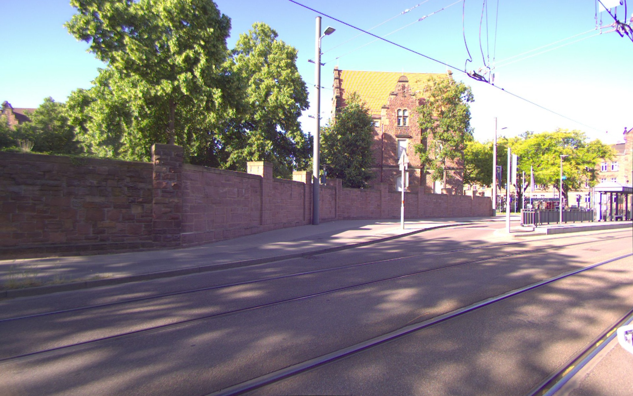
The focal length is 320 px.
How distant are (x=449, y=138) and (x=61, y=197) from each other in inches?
1448

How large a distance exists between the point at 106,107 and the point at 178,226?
9.28 m

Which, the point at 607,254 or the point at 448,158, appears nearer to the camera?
the point at 607,254

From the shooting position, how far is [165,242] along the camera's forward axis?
8893mm

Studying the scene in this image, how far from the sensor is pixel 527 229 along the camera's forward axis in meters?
16.4

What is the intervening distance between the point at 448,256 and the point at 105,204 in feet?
30.2

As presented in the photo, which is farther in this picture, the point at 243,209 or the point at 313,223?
the point at 313,223

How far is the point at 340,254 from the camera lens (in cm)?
908

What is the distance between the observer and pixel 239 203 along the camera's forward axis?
11.7 meters

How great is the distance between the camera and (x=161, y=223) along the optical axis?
29.0 feet

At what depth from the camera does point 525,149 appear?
175 feet

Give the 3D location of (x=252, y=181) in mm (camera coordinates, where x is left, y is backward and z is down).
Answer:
(2540, -12408, -672)

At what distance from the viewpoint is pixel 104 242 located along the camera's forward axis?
26.7 ft

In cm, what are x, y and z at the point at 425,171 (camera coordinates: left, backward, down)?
(-1453, -4429, -381)

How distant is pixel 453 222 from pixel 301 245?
51.9ft

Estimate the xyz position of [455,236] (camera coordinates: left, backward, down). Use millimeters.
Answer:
(-5903, -13985, 1475)

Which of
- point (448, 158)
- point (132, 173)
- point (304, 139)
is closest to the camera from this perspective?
point (132, 173)

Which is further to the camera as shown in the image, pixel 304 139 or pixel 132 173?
pixel 304 139

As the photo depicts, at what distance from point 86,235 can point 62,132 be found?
65.7 m

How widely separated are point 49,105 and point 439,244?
250 ft

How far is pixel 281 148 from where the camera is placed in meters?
34.9

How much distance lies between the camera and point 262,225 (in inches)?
512

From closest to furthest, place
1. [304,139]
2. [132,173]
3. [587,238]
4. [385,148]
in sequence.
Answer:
[132,173] < [587,238] < [304,139] < [385,148]
